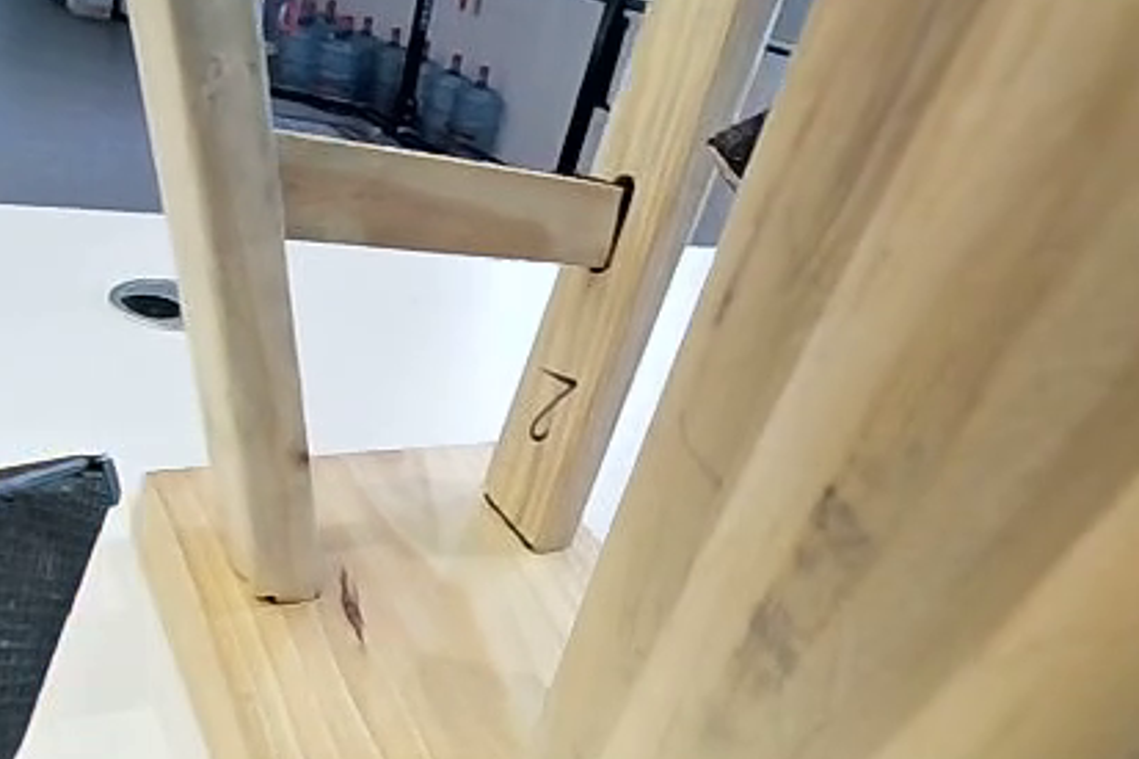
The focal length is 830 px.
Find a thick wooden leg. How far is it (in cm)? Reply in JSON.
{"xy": [222, 150], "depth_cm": 17.1}
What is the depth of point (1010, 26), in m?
0.064
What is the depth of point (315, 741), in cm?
20.3
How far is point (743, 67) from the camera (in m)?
0.225
